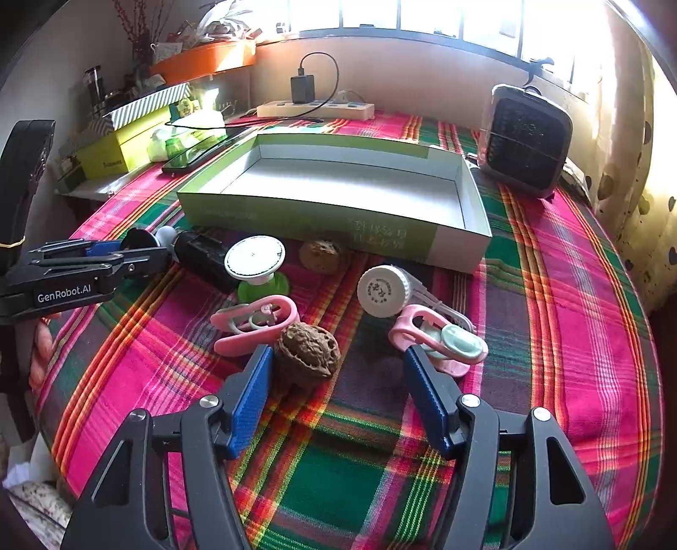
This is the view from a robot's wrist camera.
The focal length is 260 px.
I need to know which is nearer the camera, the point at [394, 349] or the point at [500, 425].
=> point at [500, 425]
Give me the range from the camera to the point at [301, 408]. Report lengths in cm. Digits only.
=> 11.1
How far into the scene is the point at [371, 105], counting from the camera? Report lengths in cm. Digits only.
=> 43.7
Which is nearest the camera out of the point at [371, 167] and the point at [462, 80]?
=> point at [371, 167]
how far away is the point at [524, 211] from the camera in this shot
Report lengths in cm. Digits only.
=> 23.0
